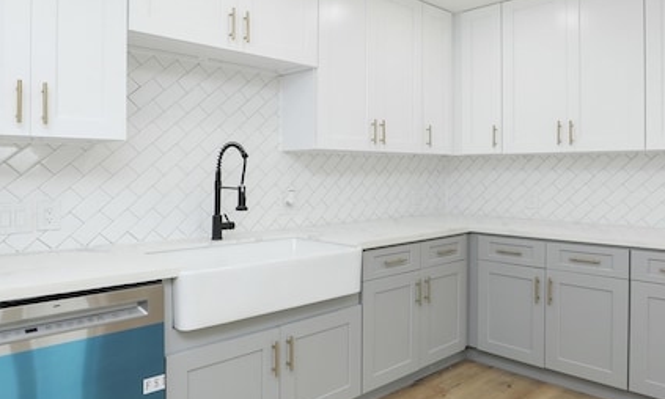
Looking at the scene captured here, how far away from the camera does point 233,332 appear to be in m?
2.18

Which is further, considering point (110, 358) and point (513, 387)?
point (513, 387)

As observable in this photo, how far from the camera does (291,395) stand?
7.83ft

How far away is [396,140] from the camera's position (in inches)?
130

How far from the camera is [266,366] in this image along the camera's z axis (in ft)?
7.50

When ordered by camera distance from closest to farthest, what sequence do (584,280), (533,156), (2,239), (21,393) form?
(21,393), (2,239), (584,280), (533,156)

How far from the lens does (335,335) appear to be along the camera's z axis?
2561mm

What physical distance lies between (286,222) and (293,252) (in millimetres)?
377

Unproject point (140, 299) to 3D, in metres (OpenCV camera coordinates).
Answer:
(-0.67, 0.35, 1.94)

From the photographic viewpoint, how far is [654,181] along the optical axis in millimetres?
3007

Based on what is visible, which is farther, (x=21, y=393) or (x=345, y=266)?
(x=345, y=266)

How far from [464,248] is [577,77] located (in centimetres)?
128

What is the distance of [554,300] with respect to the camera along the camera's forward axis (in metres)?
2.90

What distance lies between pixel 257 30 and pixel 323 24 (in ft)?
1.49

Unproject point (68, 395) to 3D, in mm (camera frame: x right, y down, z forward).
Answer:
(-840, 625, 1822)

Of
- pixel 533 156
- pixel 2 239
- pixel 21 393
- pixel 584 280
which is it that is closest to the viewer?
pixel 21 393

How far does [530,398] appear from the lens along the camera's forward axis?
284 cm

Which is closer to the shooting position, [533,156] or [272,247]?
[272,247]

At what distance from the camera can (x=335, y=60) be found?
2.93m

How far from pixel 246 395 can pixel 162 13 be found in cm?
163

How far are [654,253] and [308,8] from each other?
7.24ft

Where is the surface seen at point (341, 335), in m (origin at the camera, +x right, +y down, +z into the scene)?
(0.06, 0.66, 2.59)

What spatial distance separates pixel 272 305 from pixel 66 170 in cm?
107
